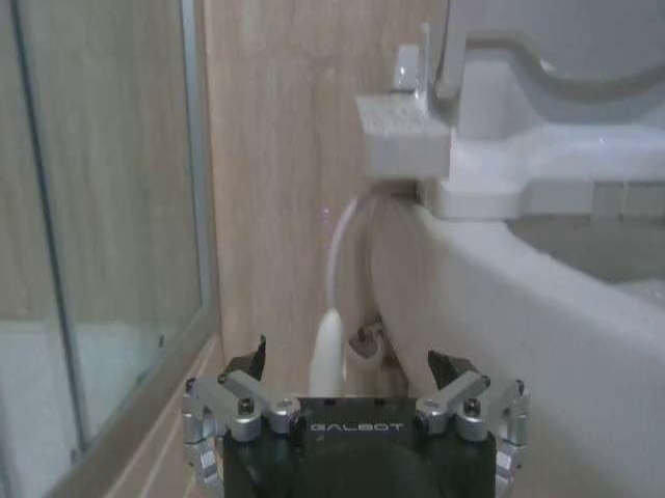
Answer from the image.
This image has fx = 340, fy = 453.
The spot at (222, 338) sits 29 inches from the camera.
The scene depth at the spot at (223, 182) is 28 inches.
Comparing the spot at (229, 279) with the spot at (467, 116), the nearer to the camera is the spot at (467, 116).
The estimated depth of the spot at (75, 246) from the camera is 15 inches.
